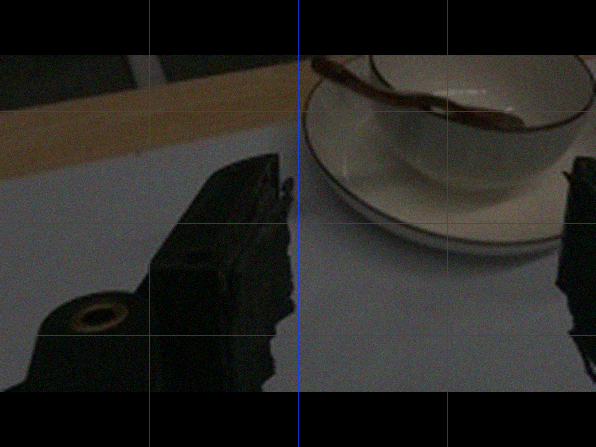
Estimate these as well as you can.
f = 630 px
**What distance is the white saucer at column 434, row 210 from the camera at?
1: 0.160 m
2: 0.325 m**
2

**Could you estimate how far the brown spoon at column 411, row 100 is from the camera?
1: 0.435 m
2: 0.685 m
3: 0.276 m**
3

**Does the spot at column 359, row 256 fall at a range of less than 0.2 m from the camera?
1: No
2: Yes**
1

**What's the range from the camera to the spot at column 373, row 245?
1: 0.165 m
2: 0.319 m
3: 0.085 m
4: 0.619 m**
2

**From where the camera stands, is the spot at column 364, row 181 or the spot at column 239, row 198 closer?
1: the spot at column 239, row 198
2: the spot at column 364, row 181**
1

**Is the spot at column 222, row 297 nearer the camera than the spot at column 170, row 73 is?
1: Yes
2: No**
1

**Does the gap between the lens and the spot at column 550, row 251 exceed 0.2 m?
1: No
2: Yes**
2

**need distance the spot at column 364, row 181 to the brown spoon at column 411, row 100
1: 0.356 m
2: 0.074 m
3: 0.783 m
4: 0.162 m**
2

